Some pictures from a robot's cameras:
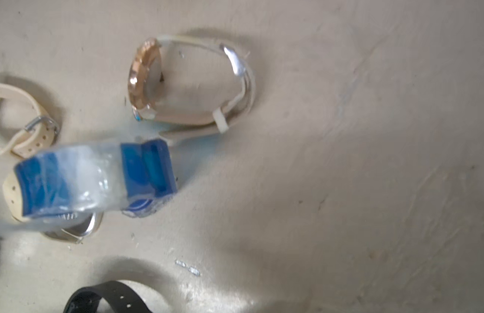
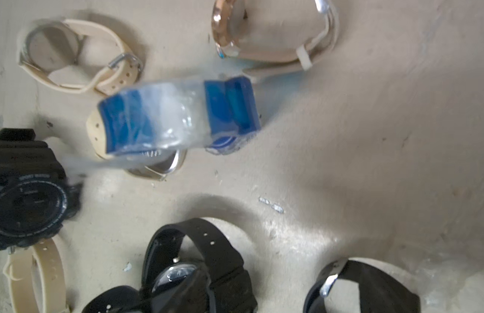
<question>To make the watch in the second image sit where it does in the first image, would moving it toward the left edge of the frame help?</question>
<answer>yes</answer>
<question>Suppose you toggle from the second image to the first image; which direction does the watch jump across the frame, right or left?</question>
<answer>left</answer>
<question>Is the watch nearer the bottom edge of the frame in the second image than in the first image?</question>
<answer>no</answer>
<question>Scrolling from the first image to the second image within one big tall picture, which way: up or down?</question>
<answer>down</answer>
